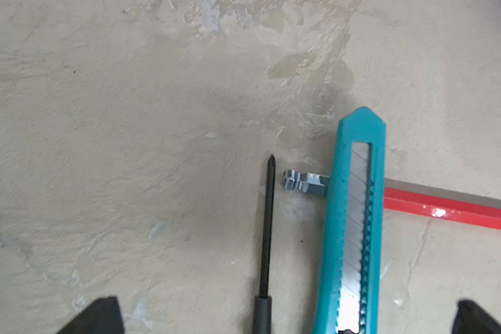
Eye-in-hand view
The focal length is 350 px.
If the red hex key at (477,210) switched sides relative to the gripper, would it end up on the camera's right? No.
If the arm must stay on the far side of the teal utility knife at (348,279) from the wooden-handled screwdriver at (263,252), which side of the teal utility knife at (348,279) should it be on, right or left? Right.
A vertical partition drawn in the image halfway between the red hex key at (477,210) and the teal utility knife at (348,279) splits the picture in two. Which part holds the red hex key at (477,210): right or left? Right.
